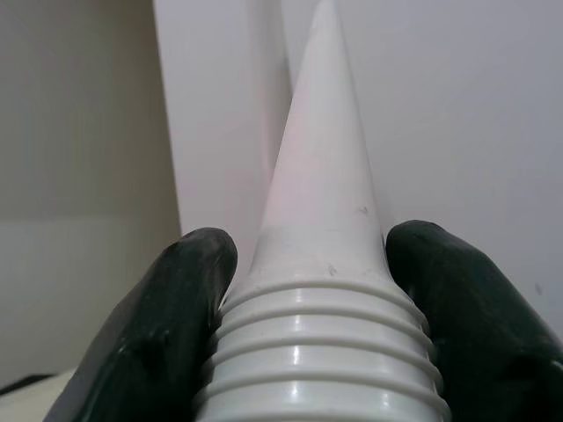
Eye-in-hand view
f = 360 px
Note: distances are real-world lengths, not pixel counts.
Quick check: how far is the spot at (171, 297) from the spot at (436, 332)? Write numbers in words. five centimetres
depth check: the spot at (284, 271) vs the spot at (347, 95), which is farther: the spot at (347, 95)
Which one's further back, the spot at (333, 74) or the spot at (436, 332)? the spot at (333, 74)
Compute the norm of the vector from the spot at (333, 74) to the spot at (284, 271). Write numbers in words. eight centimetres
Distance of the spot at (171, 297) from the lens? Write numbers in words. six centimetres
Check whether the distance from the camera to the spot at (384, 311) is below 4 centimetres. no
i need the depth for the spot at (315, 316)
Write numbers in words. six centimetres
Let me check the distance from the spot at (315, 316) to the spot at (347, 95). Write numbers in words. eight centimetres
